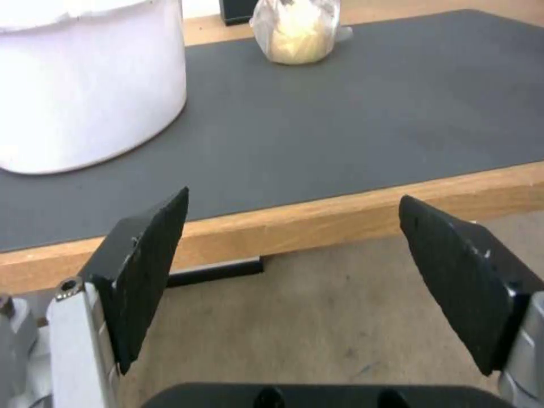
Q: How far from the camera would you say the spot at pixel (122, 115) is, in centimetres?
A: The z-distance from the camera to the spot at pixel (122, 115) is 23.8 centimetres.
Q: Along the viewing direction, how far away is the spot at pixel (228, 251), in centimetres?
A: Measured from the camera, the spot at pixel (228, 251) is 20.4 centimetres away.
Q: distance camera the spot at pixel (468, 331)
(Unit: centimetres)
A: The range from the camera to the spot at pixel (468, 331) is 8.9 centimetres.
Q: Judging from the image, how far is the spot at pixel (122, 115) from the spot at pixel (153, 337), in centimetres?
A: The distance of the spot at pixel (122, 115) from the spot at pixel (153, 337) is about 95.1 centimetres.
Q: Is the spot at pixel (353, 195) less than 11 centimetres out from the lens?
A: No.
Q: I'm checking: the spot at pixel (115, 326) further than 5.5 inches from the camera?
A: No.
